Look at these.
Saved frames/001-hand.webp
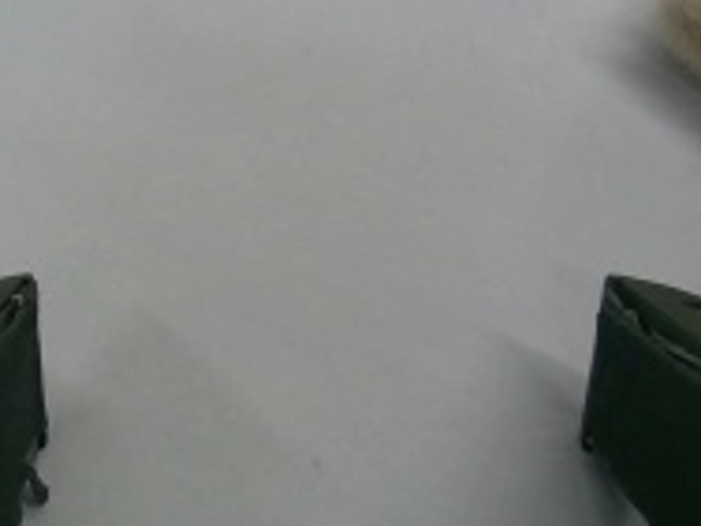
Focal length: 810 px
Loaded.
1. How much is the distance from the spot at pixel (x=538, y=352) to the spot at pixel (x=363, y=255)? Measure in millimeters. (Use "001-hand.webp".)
about 29 millimetres
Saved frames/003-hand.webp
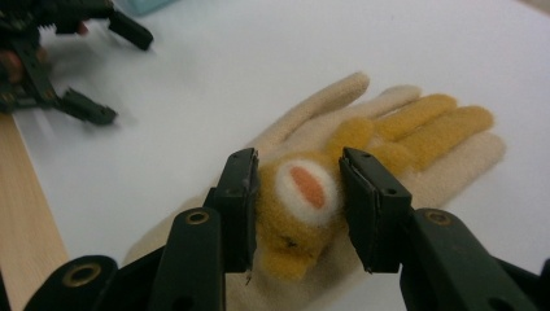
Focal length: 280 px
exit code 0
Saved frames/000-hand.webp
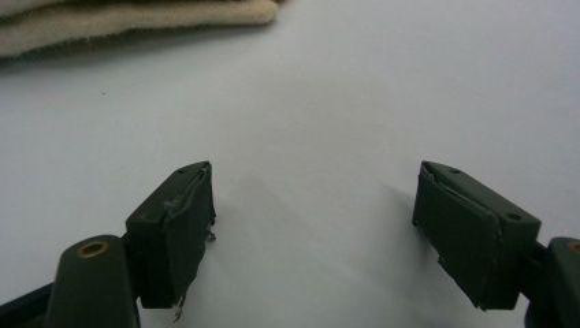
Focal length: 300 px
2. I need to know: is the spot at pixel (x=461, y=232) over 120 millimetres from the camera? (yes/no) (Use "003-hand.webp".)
no
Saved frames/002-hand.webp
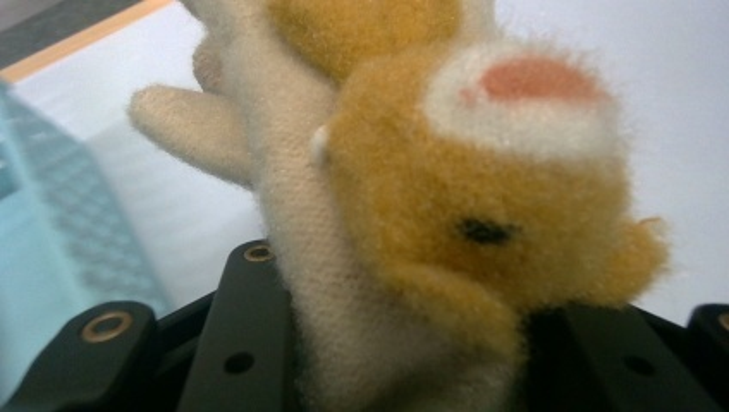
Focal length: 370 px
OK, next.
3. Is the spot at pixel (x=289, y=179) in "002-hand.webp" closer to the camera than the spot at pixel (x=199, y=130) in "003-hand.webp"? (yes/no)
yes
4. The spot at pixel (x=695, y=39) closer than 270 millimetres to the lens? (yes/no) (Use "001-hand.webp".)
yes
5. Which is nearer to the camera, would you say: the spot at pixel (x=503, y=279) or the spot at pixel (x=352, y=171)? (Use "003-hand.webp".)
the spot at pixel (x=503, y=279)
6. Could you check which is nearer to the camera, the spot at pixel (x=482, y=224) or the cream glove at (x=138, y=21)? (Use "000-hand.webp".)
the spot at pixel (x=482, y=224)
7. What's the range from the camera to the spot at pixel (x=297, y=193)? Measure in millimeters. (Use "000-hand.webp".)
about 115 millimetres
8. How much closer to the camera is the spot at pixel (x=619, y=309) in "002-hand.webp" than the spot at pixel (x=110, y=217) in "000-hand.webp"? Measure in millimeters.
44 millimetres
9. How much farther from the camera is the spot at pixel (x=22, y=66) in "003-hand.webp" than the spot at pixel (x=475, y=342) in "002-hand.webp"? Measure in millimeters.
142 millimetres
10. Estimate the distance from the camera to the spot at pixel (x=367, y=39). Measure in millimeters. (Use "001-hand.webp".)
about 146 millimetres
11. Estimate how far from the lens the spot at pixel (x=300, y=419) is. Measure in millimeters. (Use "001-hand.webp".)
about 110 millimetres
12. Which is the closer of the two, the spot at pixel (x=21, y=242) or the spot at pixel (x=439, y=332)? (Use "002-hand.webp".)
the spot at pixel (x=439, y=332)
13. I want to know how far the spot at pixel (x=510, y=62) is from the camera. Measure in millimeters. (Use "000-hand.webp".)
about 152 millimetres
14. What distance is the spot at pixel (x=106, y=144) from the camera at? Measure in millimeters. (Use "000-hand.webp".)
about 124 millimetres
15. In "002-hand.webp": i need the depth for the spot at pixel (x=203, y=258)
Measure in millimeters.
about 223 millimetres
